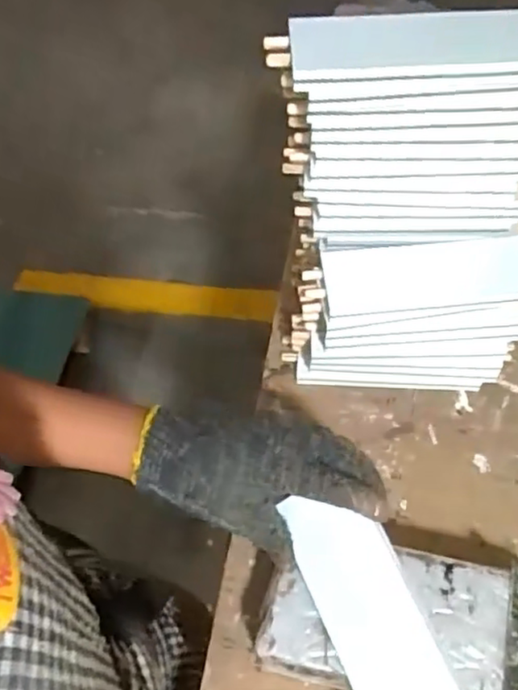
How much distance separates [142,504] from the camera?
1351mm

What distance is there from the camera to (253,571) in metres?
0.52

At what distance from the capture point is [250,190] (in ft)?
5.68

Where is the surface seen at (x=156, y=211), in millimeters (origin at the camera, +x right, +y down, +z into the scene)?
(-283, -372, 1882)

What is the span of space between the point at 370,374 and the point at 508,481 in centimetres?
15.6

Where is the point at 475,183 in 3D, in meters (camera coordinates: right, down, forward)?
(0.177, -0.130, 0.520)

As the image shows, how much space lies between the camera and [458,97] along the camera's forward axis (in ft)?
1.50

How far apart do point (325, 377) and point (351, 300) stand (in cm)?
10.6

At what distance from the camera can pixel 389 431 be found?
0.58 meters

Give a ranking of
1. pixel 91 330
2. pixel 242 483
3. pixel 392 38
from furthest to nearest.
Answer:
pixel 91 330 > pixel 392 38 > pixel 242 483

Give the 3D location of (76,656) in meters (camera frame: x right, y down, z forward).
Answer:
(-0.083, 0.143, 0.291)

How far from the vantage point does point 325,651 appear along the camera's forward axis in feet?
1.38

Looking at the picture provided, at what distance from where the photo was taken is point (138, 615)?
451 millimetres

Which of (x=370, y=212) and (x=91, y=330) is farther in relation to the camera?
(x=91, y=330)

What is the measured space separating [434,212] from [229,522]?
311 mm

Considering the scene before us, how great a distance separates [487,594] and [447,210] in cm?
31.2

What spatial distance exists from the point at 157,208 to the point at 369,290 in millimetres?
1461

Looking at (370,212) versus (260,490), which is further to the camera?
(370,212)

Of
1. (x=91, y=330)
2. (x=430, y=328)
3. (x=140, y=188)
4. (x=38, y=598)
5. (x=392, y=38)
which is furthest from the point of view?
(x=140, y=188)

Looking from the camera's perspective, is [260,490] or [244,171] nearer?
[260,490]

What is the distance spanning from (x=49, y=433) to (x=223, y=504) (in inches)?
4.68

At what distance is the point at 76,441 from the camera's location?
418 millimetres

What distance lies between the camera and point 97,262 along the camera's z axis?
1.84 metres
